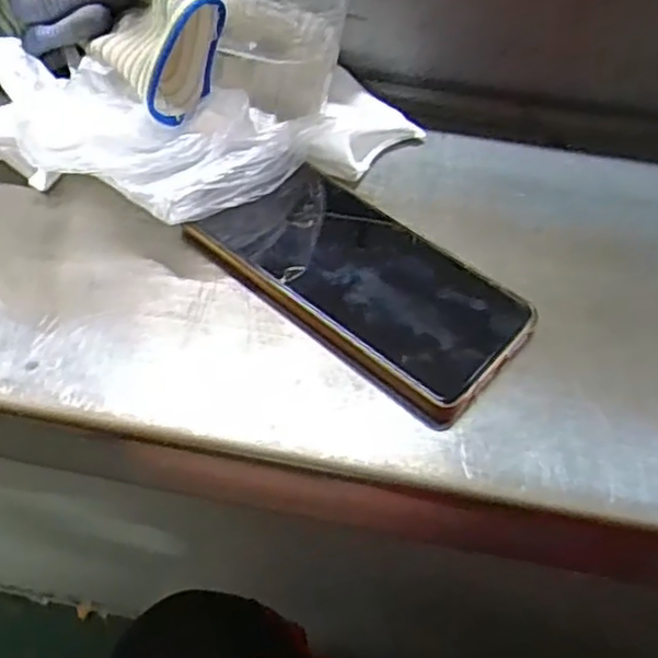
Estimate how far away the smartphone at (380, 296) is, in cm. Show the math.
Edge pixels: (216, 213), (472, 402)
Physical size across the line of sight ~ 15.2 cm
Size in pixels = sqrt((472 - 216)**2 + (402 - 213)**2) = 318 px
Focal length ~ 720 px
Depth = focal length * physical size / size in pixels = 720 * 15.2 / 318 = 34.4 cm
